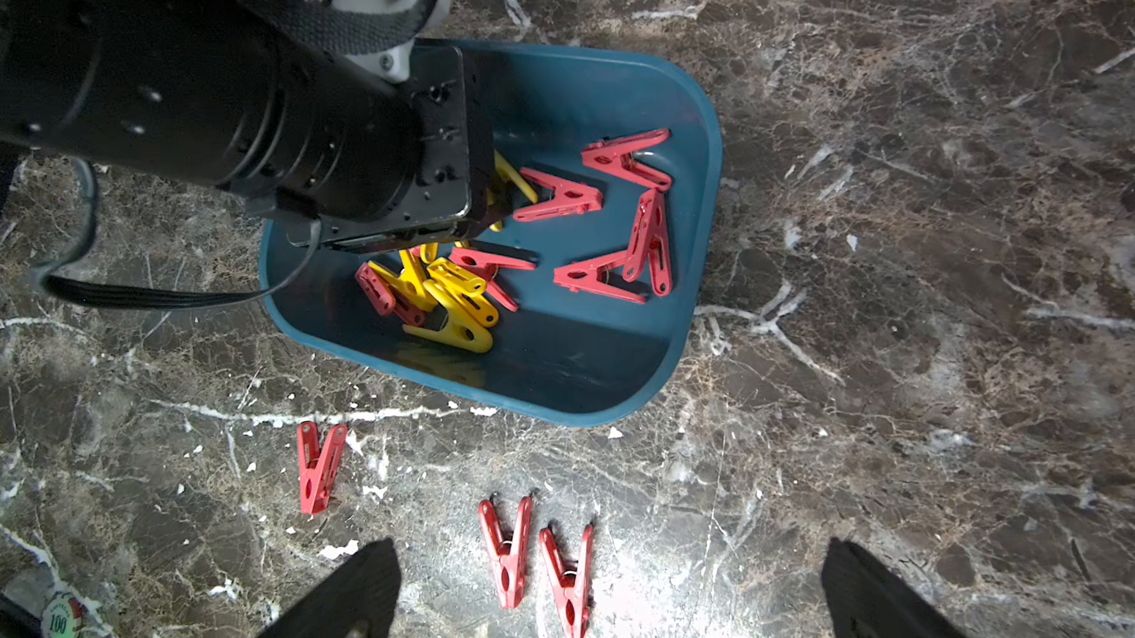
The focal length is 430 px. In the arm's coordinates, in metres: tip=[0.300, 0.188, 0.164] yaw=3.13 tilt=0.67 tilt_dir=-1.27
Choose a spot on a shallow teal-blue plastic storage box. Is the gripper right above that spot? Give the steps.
Shallow teal-blue plastic storage box: pixel (586, 355)
Going straight down, the gripper lands at: (675, 458)
Gap right in the image ≈ -0.051 m
Gap up in the image ≈ 0.054 m
Image right, in the arm's axes = (cos(yaw), sin(yaw)) = (cos(3.13), sin(3.13)) = (-1.000, 0.012)
Image up, in the arm's axes = (-sin(yaw), cos(yaw)) = (-0.012, -1.000)
Move = gap right × image right + gap up × image up = -0.051 × (-1.000, 0.012) + 0.054 × (-0.012, -1.000) = (0.050, -0.055) m
Goal = tip + move = (0.300, 0.188) + (0.050, -0.055) = (0.350, 0.133) m
Length of the move = √(0.050² + (-0.055)²) = 0.074 m
Lined up (within 0.02 m)? 0.074 ≥ 0.02, so no
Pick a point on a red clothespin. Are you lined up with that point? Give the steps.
Red clothespin: pixel (607, 155)
Going straight down, the gripper lands at: (675, 458)
Gap right in the image ≈ -0.033 m
Gap up in the image ≈ 0.162 m
Image right, in the arm's axes = (cos(yaw), sin(yaw)) = (cos(3.13), sin(3.13)) = (-1.000, 0.012)
Image up, in the arm's axes = (-sin(yaw), cos(yaw)) = (-0.012, -1.000)
Move = gap right × image right + gap up × image up = -0.033 × (-1.000, 0.012) + 0.162 × (-0.012, -1.000) = (0.031, -0.162) m
Goal = tip + move = (0.300, 0.188) + (0.031, -0.162) = (0.331, 0.026) m
Length of the move = √(0.031² + (-0.162)²) = 0.165 m
Lined up (within 0.02 m)? 0.165 ≥ 0.02, so no
